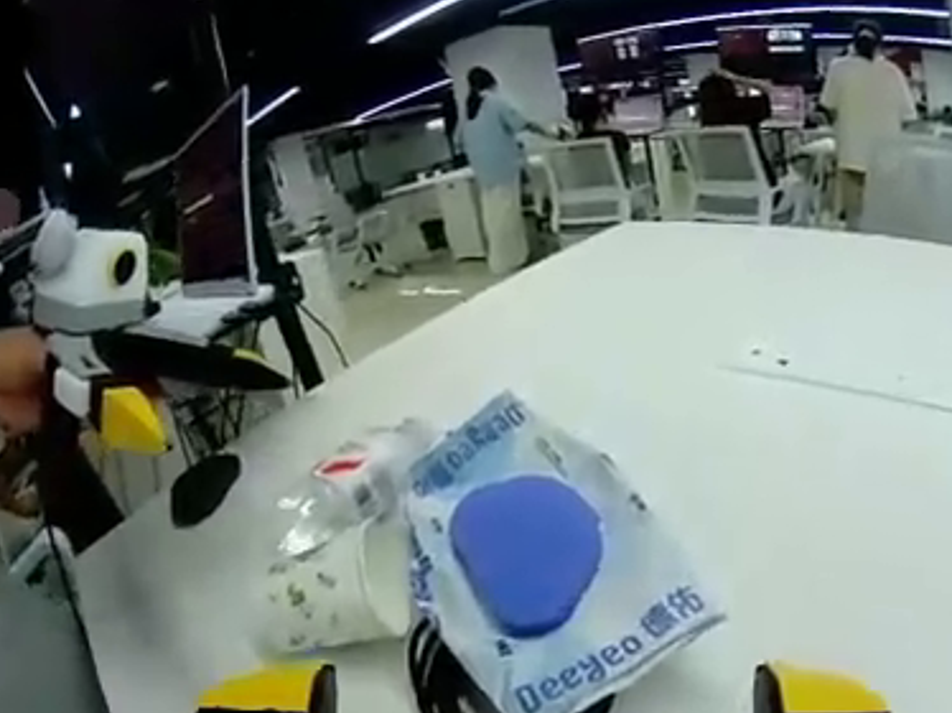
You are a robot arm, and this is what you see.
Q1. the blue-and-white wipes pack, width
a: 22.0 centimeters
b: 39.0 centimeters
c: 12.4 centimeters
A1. c: 12.4 centimeters

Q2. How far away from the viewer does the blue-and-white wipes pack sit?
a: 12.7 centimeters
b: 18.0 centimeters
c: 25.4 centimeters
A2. c: 25.4 centimeters

